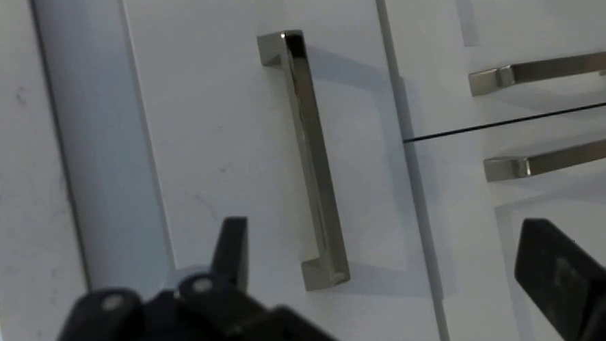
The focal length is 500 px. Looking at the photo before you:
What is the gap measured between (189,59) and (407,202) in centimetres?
16.1

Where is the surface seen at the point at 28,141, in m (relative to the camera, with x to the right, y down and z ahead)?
(-0.125, -0.013, 0.226)

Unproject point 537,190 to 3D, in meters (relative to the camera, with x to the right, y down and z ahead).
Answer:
(0.170, 0.015, 0.370)

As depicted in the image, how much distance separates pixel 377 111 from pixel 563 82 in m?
0.164

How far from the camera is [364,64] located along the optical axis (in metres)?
0.322

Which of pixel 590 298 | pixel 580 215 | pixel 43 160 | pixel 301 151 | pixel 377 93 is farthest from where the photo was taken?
pixel 580 215

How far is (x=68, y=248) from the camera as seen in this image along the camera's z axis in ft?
0.752

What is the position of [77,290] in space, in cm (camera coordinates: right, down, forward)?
(-10.5, 5.6, 23.0)

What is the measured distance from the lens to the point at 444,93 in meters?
0.346

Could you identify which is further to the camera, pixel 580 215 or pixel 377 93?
pixel 580 215

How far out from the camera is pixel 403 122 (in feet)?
1.088

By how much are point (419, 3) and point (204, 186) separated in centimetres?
19.4

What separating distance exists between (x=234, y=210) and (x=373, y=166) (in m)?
0.094

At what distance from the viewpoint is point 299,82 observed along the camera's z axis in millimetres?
267

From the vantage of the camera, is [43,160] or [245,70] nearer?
[43,160]

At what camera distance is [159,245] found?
0.269 metres

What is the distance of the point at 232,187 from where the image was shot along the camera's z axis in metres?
0.278

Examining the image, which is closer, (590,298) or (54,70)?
(590,298)

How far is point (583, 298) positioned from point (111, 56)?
0.243 meters

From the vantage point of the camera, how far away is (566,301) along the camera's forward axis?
0.441 feet

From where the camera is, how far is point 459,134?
0.347m

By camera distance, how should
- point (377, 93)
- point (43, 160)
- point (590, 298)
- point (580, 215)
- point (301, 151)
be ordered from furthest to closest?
1. point (580, 215)
2. point (377, 93)
3. point (301, 151)
4. point (43, 160)
5. point (590, 298)

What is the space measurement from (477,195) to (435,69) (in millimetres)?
91
